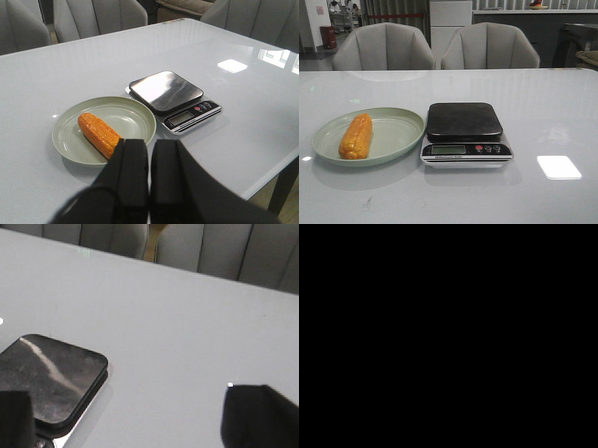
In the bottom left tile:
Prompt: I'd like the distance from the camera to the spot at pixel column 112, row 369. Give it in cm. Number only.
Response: 56.7

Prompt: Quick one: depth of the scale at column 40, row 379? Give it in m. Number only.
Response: 0.469

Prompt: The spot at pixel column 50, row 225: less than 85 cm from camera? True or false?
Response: false

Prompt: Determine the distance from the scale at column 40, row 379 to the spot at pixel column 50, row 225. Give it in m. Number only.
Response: 0.890

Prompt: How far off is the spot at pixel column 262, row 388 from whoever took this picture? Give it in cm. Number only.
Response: 11.0

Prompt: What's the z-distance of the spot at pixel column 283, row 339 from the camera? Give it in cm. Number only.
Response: 70.7

